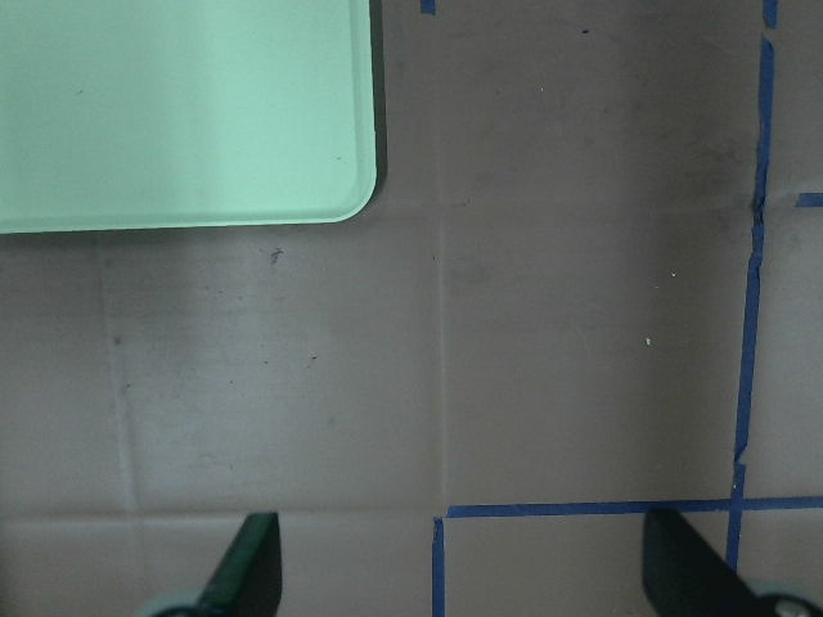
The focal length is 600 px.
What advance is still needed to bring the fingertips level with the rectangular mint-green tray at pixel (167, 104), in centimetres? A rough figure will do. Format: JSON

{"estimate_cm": 27}

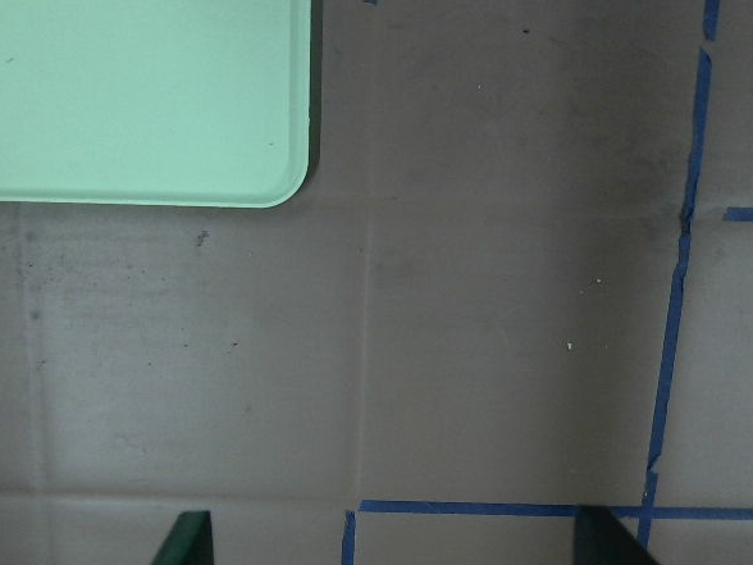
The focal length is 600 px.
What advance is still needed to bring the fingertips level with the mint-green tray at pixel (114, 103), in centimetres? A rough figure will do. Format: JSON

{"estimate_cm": 27}

